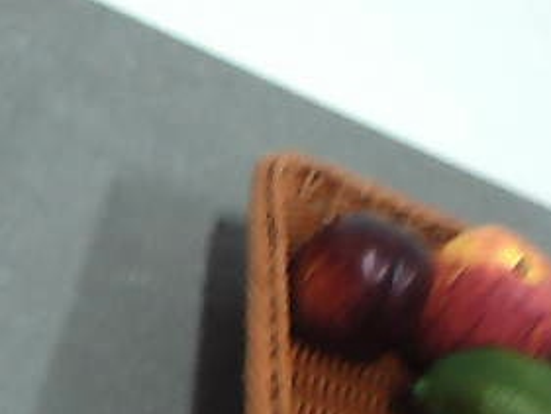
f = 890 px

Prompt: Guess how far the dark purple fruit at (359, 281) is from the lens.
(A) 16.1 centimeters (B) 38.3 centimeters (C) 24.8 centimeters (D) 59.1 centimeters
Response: B

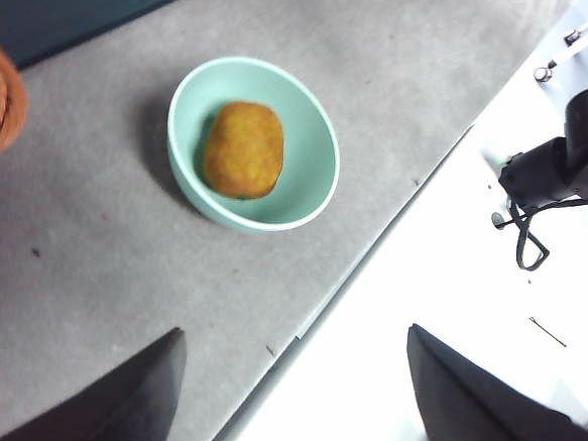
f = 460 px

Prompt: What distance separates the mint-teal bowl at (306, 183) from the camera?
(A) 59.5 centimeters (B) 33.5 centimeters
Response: B

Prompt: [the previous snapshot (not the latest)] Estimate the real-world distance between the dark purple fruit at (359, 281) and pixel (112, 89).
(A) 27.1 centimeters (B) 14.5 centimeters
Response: A

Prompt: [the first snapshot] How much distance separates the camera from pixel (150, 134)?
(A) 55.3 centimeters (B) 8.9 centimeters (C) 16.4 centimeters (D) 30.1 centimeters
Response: A

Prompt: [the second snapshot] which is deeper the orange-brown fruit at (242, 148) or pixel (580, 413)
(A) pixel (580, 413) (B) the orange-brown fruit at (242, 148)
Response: A

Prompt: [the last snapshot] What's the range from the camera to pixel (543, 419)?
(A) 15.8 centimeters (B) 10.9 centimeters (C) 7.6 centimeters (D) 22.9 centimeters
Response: C

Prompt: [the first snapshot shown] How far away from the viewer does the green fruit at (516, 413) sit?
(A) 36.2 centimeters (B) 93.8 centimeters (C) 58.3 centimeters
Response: A

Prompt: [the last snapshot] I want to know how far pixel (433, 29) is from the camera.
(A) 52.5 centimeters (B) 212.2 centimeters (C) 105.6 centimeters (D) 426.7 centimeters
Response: A

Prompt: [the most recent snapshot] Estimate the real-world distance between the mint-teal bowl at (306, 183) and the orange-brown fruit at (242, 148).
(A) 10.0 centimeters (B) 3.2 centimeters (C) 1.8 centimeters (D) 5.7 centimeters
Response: D

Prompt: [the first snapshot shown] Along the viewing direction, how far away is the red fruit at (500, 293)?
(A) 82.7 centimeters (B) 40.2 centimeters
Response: B

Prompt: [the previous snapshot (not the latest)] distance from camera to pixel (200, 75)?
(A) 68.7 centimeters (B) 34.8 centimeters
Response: A

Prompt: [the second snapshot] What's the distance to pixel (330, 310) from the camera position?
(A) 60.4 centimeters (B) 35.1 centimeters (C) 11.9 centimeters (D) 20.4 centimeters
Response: B

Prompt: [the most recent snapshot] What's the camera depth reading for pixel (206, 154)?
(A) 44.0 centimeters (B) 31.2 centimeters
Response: B

